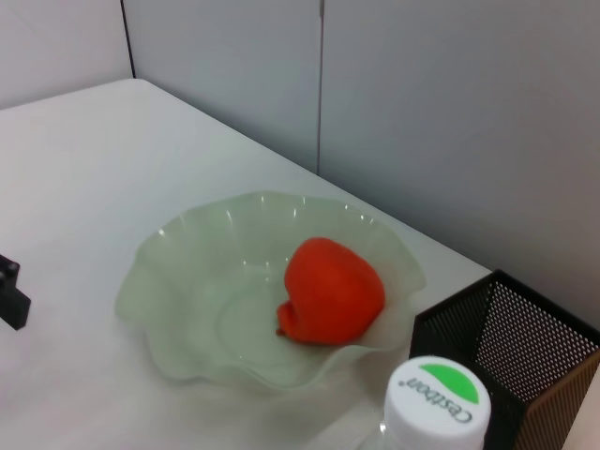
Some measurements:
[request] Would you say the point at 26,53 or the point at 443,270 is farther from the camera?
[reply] point at 26,53
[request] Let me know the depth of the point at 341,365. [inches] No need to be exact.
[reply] 16
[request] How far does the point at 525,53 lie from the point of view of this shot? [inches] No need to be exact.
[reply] 18
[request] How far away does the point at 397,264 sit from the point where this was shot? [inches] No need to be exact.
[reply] 17
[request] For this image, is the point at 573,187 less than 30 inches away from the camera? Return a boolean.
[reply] true
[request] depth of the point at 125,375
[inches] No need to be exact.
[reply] 16
